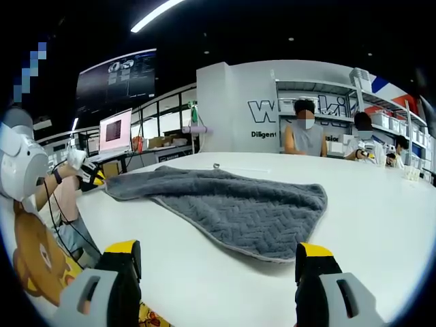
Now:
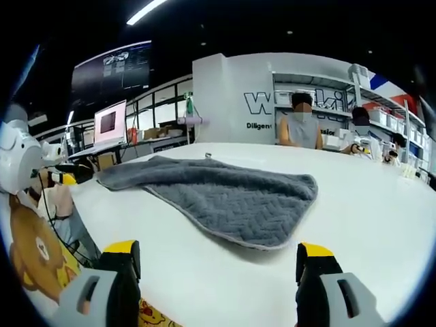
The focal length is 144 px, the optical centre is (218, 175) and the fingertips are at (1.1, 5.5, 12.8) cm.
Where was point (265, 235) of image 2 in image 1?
[279, 248]
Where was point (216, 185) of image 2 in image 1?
[227, 197]
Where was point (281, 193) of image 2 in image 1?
[292, 204]
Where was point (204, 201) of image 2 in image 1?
[216, 215]
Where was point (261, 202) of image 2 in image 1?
[273, 214]
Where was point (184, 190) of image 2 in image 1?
[195, 202]
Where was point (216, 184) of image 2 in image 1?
[227, 196]
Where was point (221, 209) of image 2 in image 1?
[233, 222]
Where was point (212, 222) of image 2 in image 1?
[227, 236]
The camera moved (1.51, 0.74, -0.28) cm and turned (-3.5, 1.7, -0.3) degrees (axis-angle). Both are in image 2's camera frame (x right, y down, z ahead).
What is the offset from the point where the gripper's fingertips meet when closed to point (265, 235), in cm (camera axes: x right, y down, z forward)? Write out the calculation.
In image 1: (279, 248)
Lens distortion: too large to triangulate
Depth by eye ≈ 17.4 cm
Right of the camera ≈ 6.2 cm
Down from the camera ≈ 8.1 cm
Offset = (right, down, depth) - fingertips = (6.2, 8.1, 17.4) - (1.1, 5.5, 12.8) = (5.1, 2.6, 4.6) cm
Would the fingertips close on that exact spot? no
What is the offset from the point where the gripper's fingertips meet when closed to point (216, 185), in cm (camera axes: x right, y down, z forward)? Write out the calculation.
In image 1: (227, 197)
Lens distortion: small
Corrected for the turn = (227, 197) rotated by (3.5, -1.7, 0.3) degrees = (223, 188)
Shift in x = 223 - 216 = 7 px, too small to triangulate
Depth by eye ≈ 33.9 cm
Right of the camera ≈ -0.4 cm
Down from the camera ≈ 2.5 cm
Offset = (right, down, depth) - fingertips = (-0.4, 2.5, 33.9) - (1.1, 5.5, 12.8) = (-1.5, -3.0, 21.1) cm
Would the fingertips close on that exact spot? no
